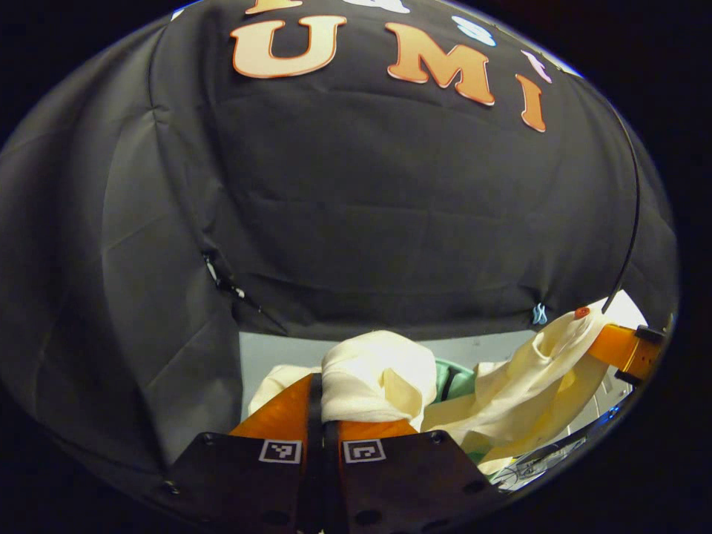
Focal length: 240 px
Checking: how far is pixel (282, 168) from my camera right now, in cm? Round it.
58 cm
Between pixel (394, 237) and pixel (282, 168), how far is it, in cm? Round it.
43 cm
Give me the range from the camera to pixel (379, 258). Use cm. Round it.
84 cm
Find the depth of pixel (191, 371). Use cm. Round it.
50 cm
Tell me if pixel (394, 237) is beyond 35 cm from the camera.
Yes
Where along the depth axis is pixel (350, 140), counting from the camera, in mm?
552 mm
